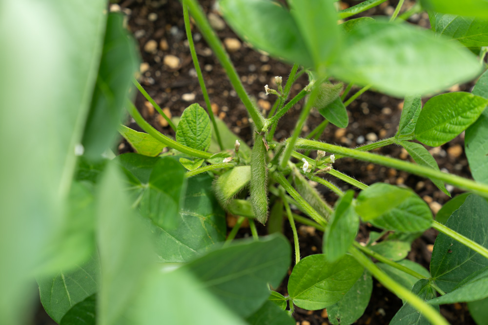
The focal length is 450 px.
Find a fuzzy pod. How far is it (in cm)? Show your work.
Position in the image: (259, 180)
Edge pixels: (258, 134), (263, 224)
Apparent size = √((263 − 258)² + (224 − 134)²) = 90 px
Real size ≈ 5.3 cm
Depth = focal length × real size / apparent size = 450 × 5.3 / 90 = 26.5 cm
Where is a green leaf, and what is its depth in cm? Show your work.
Position in the image: (401, 59)
Edge pixels: (338, 55), (479, 66)
Apparent size = √((479 − 338)² + (66 − 55)²) = 141 px
Real size ≈ 5.1 cm
Depth = focal length × real size / apparent size = 450 × 5.1 / 141 = 16.3 cm
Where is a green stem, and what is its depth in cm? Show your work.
Position in the image: (299, 125)
Edge pixels: (280, 167), (318, 83)
Apparent size = √((318 − 280)² + (167 − 83)²) = 92 px
Real size ≈ 4.1 cm
Depth = focal length × real size / apparent size = 450 × 4.1 / 92 = 20.1 cm
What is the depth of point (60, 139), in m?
0.158
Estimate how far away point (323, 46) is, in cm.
16.6
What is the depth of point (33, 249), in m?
0.147
